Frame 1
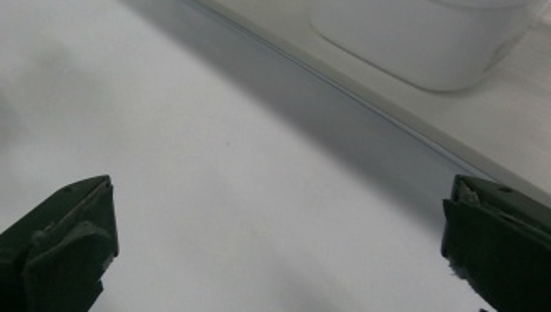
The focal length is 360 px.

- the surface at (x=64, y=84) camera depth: 25 cm
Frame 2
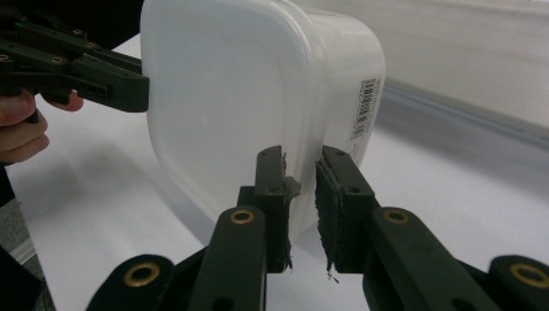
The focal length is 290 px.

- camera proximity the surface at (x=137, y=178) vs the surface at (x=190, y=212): the surface at (x=190, y=212)
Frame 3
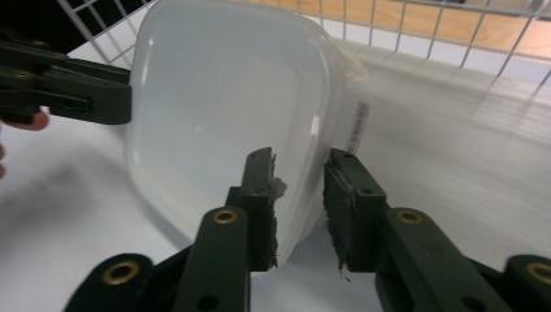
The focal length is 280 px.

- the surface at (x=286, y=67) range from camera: 10 cm
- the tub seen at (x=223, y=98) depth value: 13 cm
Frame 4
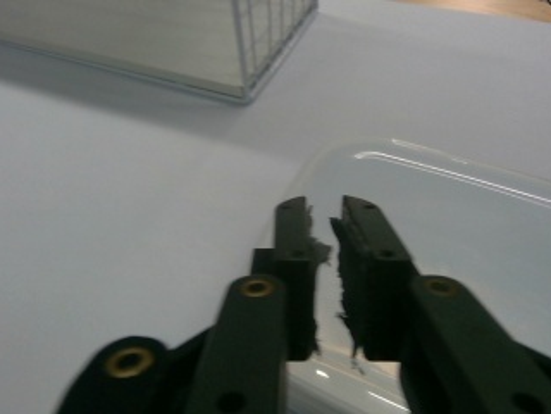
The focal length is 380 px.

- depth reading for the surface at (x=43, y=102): 30 cm
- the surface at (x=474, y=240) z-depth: 21 cm
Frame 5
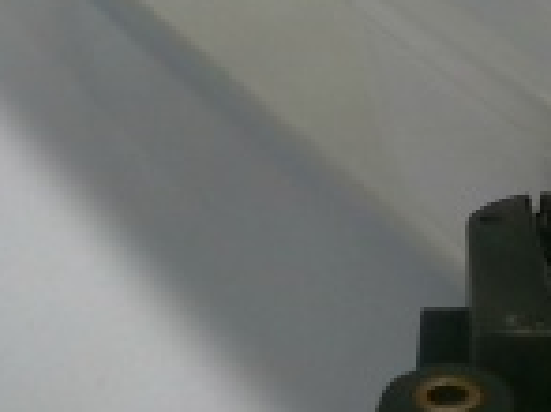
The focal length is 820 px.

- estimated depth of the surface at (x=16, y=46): 24 cm
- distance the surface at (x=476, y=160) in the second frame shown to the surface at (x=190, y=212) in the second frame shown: 21 cm
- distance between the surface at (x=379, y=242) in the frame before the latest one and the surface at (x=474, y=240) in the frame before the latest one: 16 cm
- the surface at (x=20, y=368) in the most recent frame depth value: 18 cm
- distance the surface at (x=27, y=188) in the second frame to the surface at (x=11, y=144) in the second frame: 13 cm
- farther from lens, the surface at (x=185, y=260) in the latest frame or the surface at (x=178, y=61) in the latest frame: the surface at (x=178, y=61) in the latest frame
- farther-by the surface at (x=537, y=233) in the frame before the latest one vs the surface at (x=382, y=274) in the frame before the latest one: 13 cm
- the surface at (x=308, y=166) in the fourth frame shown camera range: 24 cm
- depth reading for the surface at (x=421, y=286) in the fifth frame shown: 17 cm
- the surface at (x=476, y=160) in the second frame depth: 20 cm
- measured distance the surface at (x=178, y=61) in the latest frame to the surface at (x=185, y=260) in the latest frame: 6 cm
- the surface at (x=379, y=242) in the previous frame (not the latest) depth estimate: 8 cm
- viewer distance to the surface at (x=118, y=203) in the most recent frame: 20 cm
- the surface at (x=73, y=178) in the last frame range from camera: 21 cm
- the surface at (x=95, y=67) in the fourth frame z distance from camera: 32 cm
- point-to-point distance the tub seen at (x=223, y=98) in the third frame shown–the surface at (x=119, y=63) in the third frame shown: 28 cm
